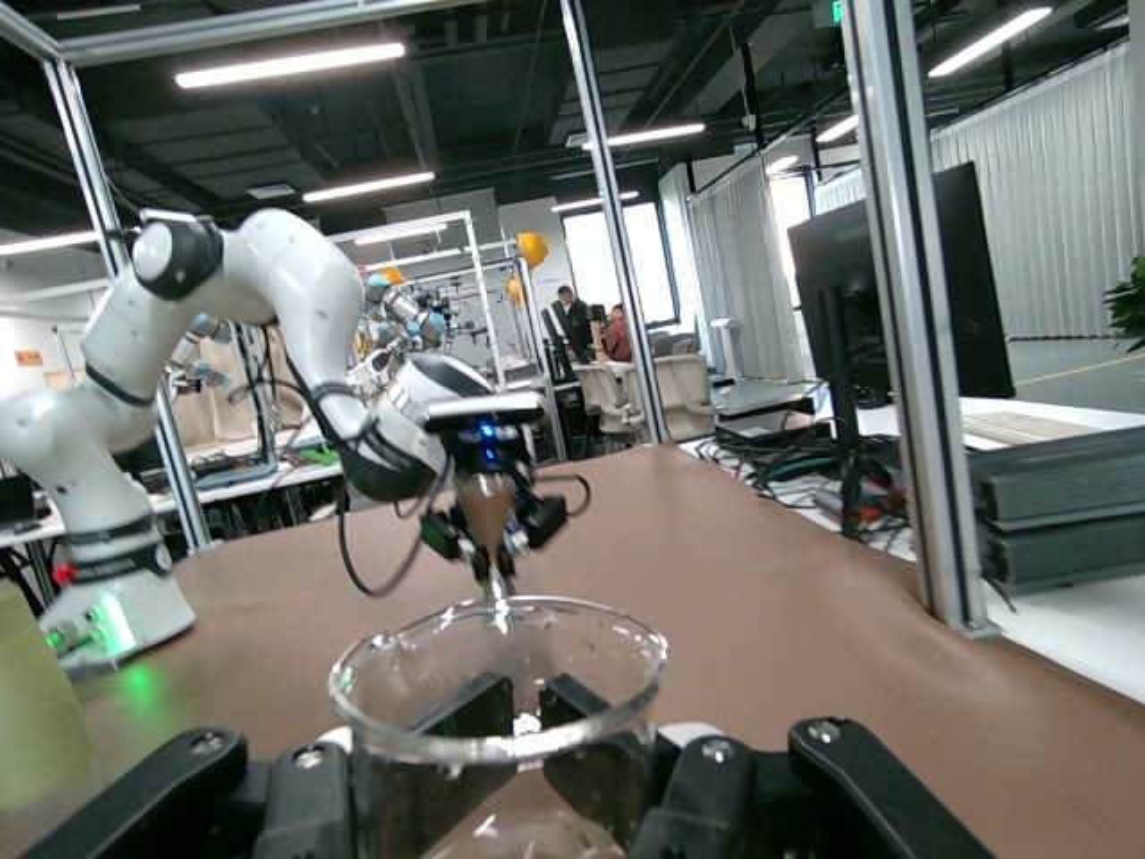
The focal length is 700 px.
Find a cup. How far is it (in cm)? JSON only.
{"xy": [498, 716], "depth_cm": 13.4}
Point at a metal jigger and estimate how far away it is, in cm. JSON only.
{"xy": [483, 493], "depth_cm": 64.3}
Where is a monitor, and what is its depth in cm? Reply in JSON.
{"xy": [832, 242], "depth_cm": 120.4}
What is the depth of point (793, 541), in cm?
92.7
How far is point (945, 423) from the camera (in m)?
0.590
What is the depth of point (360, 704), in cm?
11.5
